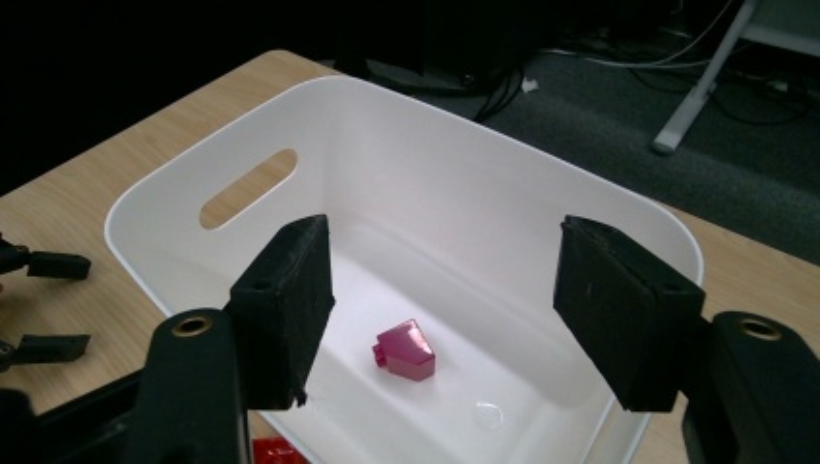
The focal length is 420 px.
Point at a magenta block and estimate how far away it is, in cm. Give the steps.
Location: (403, 350)
Edge pixels: (390, 329), (415, 379)
Size in the image = sqrt((415 - 390)**2 + (379 - 329)**2) = 56 px
Actual size ~ 4.0 cm
Distance from the camera = focal length * actual size / size in the image = 420 * 4.0 / 56 = 30.0 cm
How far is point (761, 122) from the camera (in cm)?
150.0
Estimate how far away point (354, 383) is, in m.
0.297
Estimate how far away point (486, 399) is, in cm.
28.7
